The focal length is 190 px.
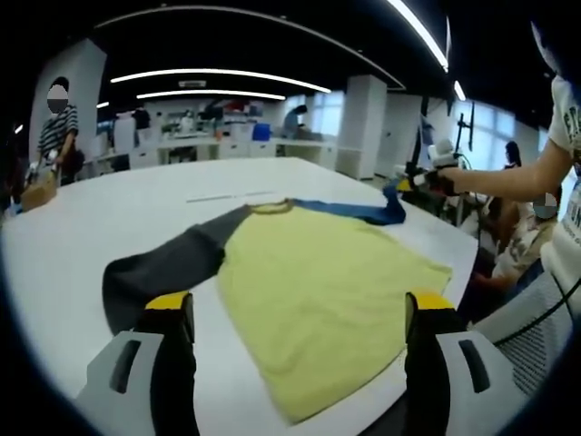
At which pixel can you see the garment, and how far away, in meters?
[318, 282], 0.264 meters

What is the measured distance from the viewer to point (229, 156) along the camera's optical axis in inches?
88.44

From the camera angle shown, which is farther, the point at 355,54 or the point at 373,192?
the point at 355,54

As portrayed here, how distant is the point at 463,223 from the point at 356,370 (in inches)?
77.31

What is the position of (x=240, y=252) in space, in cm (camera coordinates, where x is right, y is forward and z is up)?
(-9.6, 30.2, -6.4)

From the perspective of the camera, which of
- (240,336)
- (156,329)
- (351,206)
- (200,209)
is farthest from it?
(351,206)

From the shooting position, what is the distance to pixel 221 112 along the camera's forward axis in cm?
469.4

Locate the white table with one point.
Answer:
(110, 226)

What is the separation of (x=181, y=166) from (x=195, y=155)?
148.07 inches

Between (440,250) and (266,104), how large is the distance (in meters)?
6.05

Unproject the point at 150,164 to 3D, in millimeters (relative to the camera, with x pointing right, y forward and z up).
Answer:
(-1725, 1698, 574)

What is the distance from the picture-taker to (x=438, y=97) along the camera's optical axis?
283.8cm

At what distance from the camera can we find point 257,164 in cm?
98.7

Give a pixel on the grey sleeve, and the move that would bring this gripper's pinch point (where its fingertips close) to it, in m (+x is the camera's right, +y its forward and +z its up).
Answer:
(158, 272), offset (-0.204, 0.094, -0.036)

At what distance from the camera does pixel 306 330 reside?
188mm

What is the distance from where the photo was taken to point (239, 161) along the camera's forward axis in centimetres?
104.7

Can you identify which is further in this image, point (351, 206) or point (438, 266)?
point (351, 206)

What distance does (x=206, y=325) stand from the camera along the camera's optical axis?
0.17m

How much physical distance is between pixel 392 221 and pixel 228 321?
453mm

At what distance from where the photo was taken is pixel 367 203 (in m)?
0.60
